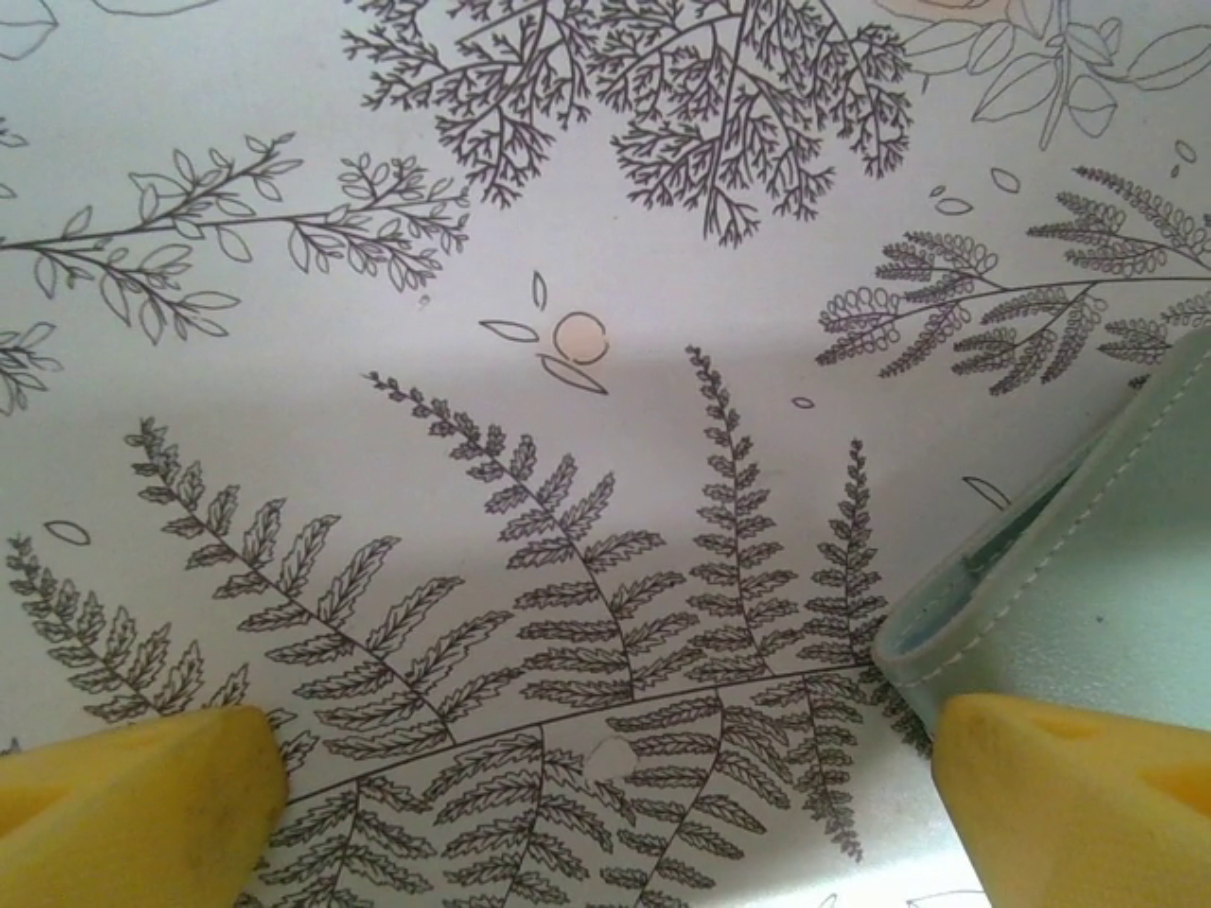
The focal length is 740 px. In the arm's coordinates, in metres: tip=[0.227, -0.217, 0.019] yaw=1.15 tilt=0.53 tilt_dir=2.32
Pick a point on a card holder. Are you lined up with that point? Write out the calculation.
Card holder: at (1073, 604)
Where the gripper would land: (612, 706)
Offset right in the image: about 0.057 m
Offset up in the image: about 0.014 m
Image right, in the arm's axes = (cos(yaw), sin(yaw)) = (cos(1.15), sin(1.15)) = (0.408, 0.913)
Image up, in the arm's axes = (-sin(yaw), cos(yaw)) = (-0.913, 0.408)
Move = offset right * image right + offset up * image up = 0.057 * (0.408, 0.913) + 0.014 * (-0.913, 0.408) = (0.010, 0.058) m
Goal = tip + move = (0.227, -0.217) + (0.010, 0.058) = (0.237, -0.159) m
Length of the move = sqrt(0.010^2 + 0.058^2) = 0.059 m
Lined up (within 0.02 m)? 0.059 >= 0.02, so no
